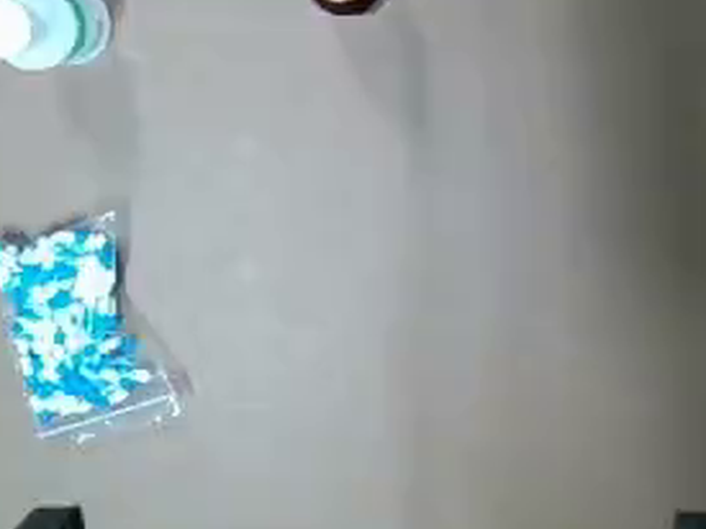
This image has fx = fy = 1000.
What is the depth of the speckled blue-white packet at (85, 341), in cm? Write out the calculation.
Real size ≈ 13.4 cm
Endpoints: (50, 230), (114, 428)
Size in the image = √((114 − 50)² + (428 − 230)²) = 208 px
Depth = focal length × real size ÷ size in the image = 1000 × 13.4 ÷ 208 = 64.4 cm
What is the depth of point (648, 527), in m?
0.647
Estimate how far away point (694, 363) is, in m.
0.624
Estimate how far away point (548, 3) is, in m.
0.583
